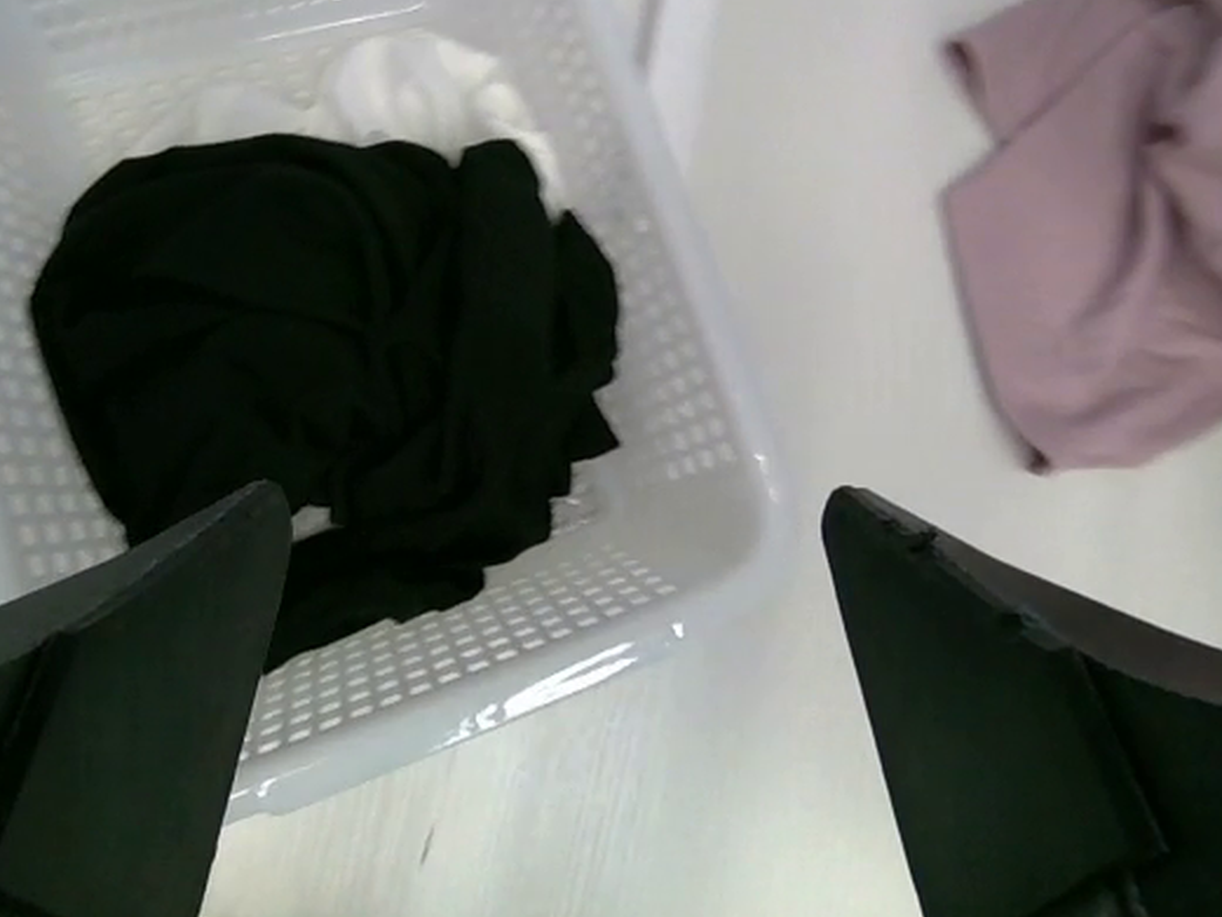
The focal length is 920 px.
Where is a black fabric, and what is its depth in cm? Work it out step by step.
Location: (367, 329)
Edge pixels: (81, 454), (612, 274)
Size in pixels = √((612 - 81)² + (454 - 274)²) = 561 px
True size ≈ 21.2 cm
Distance = focal length × true size / size in pixels = 920 × 21.2 / 561 = 34.8 cm
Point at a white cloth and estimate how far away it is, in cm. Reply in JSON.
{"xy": [418, 87], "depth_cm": 40.0}
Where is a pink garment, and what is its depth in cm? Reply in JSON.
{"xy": [1138, 228], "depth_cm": 49.8}
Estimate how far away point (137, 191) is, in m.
0.35
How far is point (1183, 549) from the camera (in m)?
0.48
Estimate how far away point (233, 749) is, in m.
0.12
